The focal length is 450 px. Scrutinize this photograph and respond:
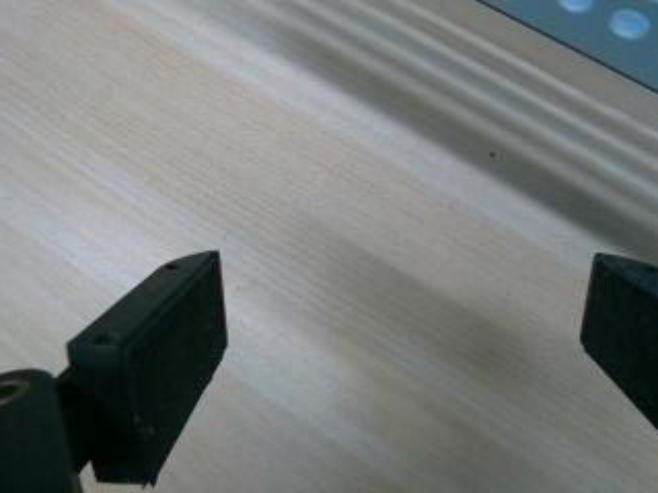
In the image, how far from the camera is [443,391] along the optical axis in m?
0.129

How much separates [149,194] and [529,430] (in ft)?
0.455

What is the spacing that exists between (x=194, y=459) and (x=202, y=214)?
0.077 m

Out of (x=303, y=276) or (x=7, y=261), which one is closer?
(x=303, y=276)

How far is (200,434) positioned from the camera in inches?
5.61

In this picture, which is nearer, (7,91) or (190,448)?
(190,448)

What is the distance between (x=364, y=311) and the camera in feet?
0.444

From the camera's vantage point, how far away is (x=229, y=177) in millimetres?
147

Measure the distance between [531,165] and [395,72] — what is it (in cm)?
5.1

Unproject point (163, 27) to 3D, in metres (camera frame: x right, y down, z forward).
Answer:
(-0.056, -0.074, 0.156)

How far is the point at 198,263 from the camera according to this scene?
0.087 metres

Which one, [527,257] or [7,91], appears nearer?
[527,257]

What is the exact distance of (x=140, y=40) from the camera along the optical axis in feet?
0.515

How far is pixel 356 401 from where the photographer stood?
0.439 feet

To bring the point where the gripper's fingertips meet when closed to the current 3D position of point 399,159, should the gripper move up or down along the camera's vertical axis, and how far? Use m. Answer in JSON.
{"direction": "up", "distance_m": 0.033}

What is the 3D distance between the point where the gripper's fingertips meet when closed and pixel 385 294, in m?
0.025

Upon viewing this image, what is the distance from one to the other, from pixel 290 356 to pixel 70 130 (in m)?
0.108

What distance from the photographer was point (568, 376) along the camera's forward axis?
123mm

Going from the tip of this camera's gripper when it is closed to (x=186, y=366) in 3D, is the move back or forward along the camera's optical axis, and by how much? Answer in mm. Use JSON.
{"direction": "back", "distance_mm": 32}

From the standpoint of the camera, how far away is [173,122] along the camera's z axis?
152 mm

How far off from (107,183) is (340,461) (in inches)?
4.60

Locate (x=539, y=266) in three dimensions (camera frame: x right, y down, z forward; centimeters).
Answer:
(6.2, 0.6, 12.7)

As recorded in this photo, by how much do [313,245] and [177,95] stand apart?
0.069 m

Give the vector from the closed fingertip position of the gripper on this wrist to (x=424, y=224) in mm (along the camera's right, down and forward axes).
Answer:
(11, -13, 23)

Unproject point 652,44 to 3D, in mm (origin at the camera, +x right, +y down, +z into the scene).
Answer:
(82, -51, 106)
